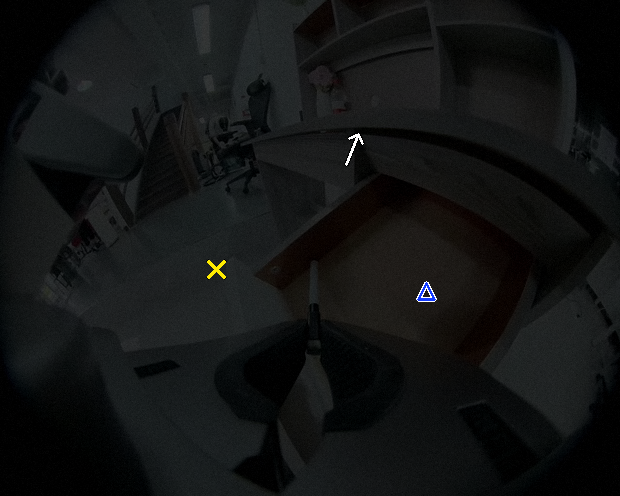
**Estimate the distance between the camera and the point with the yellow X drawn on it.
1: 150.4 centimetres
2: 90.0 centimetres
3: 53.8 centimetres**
2

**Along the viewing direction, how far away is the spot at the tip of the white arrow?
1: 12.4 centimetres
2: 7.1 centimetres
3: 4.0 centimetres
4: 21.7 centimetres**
1

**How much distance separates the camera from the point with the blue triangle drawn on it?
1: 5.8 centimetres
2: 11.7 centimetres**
2

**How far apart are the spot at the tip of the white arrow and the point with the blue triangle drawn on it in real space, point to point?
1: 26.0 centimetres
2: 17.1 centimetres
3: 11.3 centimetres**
2

